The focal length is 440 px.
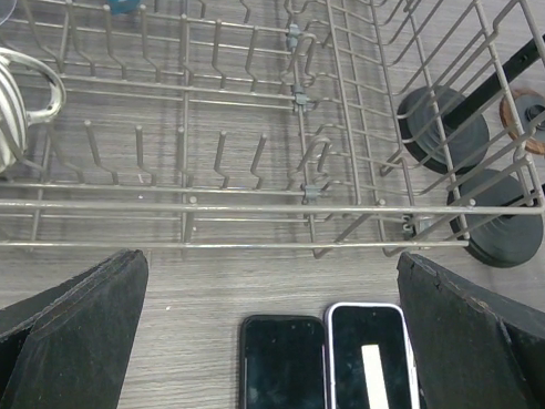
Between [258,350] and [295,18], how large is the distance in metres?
0.37

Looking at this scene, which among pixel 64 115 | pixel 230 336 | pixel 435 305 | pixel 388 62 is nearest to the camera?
pixel 435 305

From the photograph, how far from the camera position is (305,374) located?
14.00 inches

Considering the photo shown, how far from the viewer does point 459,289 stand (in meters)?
0.10

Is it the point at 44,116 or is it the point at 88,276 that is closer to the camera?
the point at 88,276

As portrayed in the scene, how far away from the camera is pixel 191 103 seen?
1.409 feet

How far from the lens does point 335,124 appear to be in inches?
17.49

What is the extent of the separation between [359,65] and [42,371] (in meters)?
0.48

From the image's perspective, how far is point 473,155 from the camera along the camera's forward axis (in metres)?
0.45

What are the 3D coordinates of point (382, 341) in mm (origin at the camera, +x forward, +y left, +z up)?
(381, -97, -121)

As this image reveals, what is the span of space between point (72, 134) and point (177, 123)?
3.69 inches

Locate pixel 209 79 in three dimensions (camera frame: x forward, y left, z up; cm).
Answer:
(44.4, 6.4, 12.7)

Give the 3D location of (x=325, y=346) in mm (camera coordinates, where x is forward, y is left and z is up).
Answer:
(369, -45, -121)

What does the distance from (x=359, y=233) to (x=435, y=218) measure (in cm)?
9.0

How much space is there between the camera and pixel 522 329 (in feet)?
0.26

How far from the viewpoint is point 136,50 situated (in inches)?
17.06

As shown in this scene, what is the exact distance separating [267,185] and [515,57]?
25.2 cm

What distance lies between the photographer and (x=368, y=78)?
19.68 inches

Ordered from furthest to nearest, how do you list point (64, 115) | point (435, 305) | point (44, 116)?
point (64, 115), point (44, 116), point (435, 305)

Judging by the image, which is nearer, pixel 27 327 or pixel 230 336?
pixel 27 327

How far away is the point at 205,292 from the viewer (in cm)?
37.1

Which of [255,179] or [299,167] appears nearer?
[299,167]

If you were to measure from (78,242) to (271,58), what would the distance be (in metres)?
0.27
